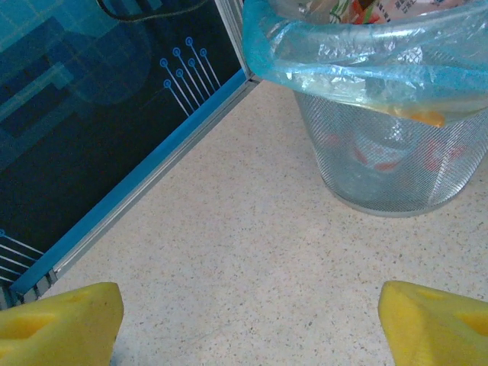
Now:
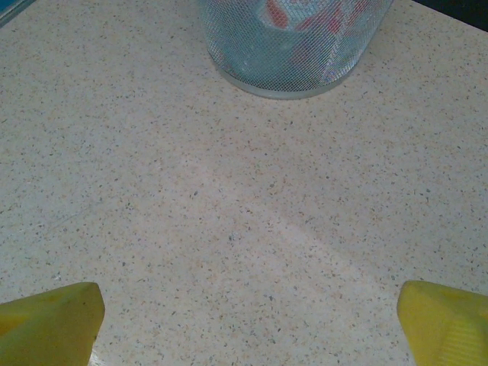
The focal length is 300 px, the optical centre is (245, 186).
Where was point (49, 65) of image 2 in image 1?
[193, 202]
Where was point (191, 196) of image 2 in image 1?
[305, 326]
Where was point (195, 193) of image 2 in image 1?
[309, 323]
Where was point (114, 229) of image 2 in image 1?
[239, 351]
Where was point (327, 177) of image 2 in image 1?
hidden
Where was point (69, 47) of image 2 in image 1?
[207, 188]
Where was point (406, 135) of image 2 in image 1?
out of view
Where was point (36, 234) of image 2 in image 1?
[179, 348]
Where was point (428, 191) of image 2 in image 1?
out of view
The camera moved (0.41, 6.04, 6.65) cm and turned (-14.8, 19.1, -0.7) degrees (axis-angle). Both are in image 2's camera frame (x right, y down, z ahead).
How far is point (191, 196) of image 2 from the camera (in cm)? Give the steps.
Same point in image 1: (305, 326)
Lens distortion: small
Corrected for the turn = (305, 326) rotated by (14.8, -19.1, 0.7) degrees = (202, 239)
Parallax in y = 239 - 196 = 43 px
Pixels from centre = 239 - 186 = 53 px
Depth = (focal length * move down - pixels from centre * move ahead) / parallax = (300 * 6.04 - 53 * 6.65) / 43 = (1812 - 352.45) / 43 = 1459.55 / 43 = 33.9 cm
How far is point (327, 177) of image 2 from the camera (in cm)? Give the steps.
Same point in image 1: hidden, so can't triangulate
Estimated depth: about 33.5 cm
